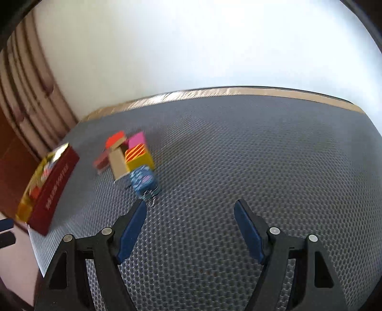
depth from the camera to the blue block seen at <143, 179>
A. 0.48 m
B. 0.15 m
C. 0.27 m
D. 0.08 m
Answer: B
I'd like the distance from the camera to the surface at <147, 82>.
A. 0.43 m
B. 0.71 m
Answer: A
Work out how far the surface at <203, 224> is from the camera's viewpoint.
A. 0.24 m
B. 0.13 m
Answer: B
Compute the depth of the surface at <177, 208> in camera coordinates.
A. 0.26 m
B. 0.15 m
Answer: B
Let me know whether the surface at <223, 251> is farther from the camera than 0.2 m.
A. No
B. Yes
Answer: A
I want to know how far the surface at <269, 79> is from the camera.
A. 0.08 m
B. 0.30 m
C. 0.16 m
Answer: B
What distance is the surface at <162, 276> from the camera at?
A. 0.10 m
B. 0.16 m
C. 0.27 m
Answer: A
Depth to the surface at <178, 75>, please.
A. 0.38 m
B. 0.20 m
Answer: A
